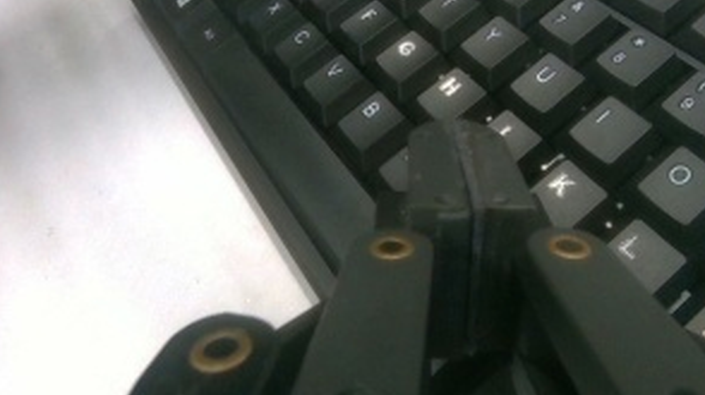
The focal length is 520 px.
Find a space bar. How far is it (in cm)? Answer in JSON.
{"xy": [329, 202], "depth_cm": 12.6}
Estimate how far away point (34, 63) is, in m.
0.211
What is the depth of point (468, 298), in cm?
7.6
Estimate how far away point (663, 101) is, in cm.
11.6
